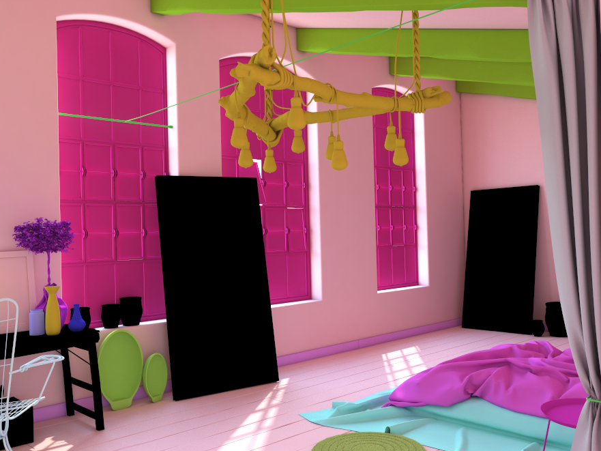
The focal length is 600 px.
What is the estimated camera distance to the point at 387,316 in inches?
338

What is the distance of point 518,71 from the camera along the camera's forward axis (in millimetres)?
7297

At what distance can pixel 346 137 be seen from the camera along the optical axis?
8.11m

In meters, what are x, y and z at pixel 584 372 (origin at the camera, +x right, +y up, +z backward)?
(1.34, -0.69, -2.82)

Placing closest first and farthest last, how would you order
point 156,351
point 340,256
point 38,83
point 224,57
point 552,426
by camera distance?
point 552,426 < point 38,83 < point 156,351 < point 224,57 < point 340,256

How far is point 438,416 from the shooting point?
4979 millimetres

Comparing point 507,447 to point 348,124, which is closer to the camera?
point 507,447

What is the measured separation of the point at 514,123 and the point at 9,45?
23.3 feet

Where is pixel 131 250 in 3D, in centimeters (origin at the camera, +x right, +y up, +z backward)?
(-172, -25, -619)

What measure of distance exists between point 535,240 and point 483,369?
15.1 ft

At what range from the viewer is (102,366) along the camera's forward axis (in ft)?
18.6

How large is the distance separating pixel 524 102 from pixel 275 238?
4596mm

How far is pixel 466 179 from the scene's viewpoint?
9.97 m

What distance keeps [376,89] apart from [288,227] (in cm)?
270

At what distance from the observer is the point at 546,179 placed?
117 inches

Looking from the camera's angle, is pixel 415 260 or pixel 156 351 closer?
pixel 156 351

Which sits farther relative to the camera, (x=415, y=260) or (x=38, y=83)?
(x=415, y=260)

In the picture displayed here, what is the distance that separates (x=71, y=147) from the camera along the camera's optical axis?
19.1ft

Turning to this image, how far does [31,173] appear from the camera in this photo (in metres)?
5.34

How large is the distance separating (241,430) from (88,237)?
2417 mm

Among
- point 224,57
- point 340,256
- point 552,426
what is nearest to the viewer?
point 552,426

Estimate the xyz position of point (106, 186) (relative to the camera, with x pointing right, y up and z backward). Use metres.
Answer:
(-1.91, 0.38, -6.04)

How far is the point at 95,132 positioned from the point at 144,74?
843 millimetres
